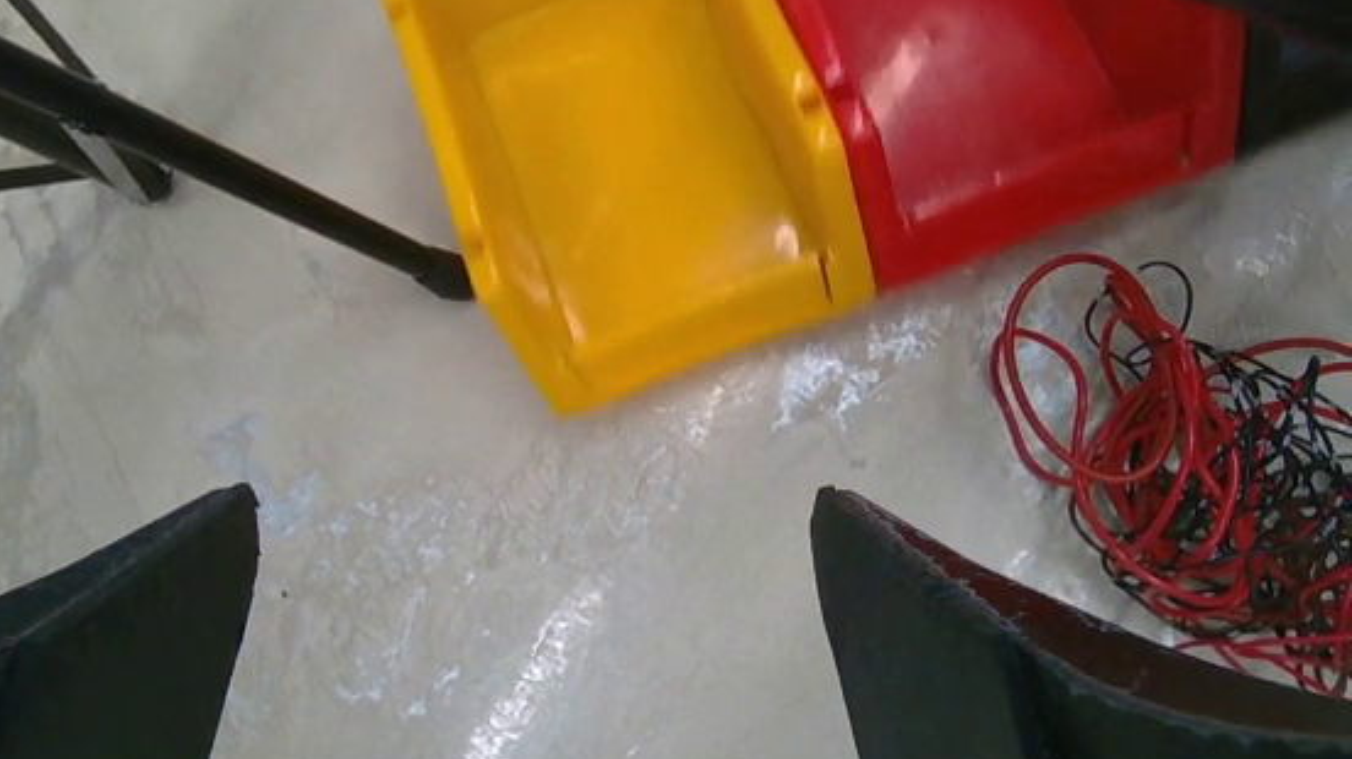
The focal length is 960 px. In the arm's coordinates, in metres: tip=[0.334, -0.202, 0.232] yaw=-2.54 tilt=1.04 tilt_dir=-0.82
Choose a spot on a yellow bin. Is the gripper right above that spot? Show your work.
Yellow bin: pixel (635, 140)
Where the gripper would land: (693, 519)
Offset right in the picture ~ -0.019 m
Offset up in the picture ~ 0.145 m
Picture right, in the arm's axes = (cos(yaw), sin(yaw)) = (cos(-2.54), sin(-2.54)) = (-0.824, -0.566)
Picture up, in the arm's axes = (-sin(yaw), cos(yaw)) = (0.566, -0.824)
Move = offset right * picture right + offset up * picture up = -0.019 * (-0.824, -0.566) + 0.145 * (0.566, -0.824) = (0.098, -0.109) m
Target = tip + move = (0.334, -0.202) + (0.098, -0.109) = (0.432, -0.311) m
Length of the move = sqrt(0.098**2 + (-0.109)**2) = 0.147 m
Lined up (within 0.02 m)? 0.147 >= 0.02, so no
